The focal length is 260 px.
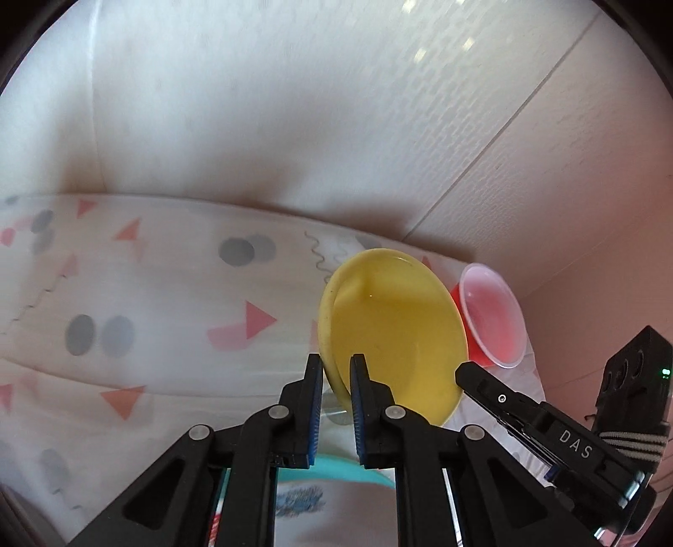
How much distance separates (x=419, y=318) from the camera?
0.191 meters

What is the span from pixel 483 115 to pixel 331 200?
0.194 meters

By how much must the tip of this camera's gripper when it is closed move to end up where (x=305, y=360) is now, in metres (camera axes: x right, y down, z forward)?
(-0.021, 0.014, 0.052)

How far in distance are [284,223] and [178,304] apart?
0.413ft

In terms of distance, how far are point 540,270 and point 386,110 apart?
2.222 feet

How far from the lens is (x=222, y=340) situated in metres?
0.165

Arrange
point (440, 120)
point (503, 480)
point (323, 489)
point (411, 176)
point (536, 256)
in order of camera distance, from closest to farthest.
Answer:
point (503, 480), point (323, 489), point (440, 120), point (411, 176), point (536, 256)

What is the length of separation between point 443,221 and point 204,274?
1.019 feet

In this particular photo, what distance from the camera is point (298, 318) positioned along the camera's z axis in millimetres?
197

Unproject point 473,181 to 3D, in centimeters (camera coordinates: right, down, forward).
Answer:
(17.4, -14.1, 26.9)

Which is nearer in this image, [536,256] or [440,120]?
[440,120]

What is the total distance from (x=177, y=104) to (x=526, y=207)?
1.562 ft

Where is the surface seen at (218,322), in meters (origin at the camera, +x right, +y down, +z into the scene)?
(-0.082, 0.021, 0.169)

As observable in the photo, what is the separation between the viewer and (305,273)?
22.0 cm

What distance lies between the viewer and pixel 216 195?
0.229 meters

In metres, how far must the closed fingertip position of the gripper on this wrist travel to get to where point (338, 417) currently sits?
0.067

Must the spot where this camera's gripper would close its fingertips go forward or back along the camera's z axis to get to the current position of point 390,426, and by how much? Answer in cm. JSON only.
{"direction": "back", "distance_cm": 5.8}

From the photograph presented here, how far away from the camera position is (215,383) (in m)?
0.149

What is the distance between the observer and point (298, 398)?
8.8 centimetres

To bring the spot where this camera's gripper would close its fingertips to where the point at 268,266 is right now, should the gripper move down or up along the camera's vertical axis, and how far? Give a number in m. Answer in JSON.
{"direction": "up", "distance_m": 0.057}

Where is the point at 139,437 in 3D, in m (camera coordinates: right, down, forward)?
(-0.122, 0.090, 0.107)

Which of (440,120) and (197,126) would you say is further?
(440,120)

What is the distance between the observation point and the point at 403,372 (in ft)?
0.589

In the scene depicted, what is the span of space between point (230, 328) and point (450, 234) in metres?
0.338

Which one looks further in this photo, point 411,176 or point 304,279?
point 411,176

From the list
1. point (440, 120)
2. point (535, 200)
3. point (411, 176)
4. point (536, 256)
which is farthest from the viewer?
point (536, 256)

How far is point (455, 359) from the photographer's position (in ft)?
0.558
